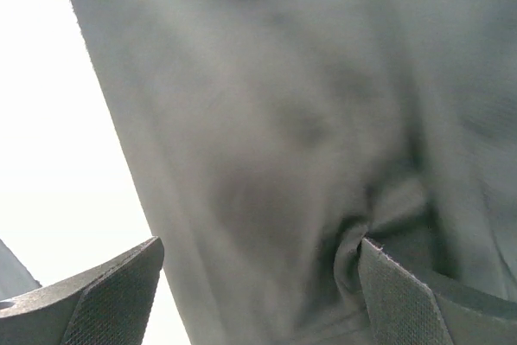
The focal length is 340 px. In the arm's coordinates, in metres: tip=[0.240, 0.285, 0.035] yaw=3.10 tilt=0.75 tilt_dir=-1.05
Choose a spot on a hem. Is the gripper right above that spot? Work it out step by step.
Hem: pixel (181, 249)
Where the gripper would land: (273, 233)
Gap right in the image ~ -0.054 m
Gap up in the image ~ -0.017 m
Image right, in the arm's axes = (cos(yaw), sin(yaw)) = (cos(3.10), sin(3.10)) = (-0.999, 0.042)
Image up, in the arm's axes = (-sin(yaw), cos(yaw)) = (-0.042, -0.999)
Move = gap right * image right + gap up * image up = -0.054 * (-0.999, 0.042) + (-0.017) * (-0.042, -0.999) = (0.055, 0.015) m
Target = tip + move = (0.240, 0.285) + (0.055, 0.015) = (0.295, 0.300) m
Length of the move = sqrt(0.055**2 + 0.015**2) = 0.057 m
Lined up (within 0.02 m)? 0.057 >= 0.02, so no
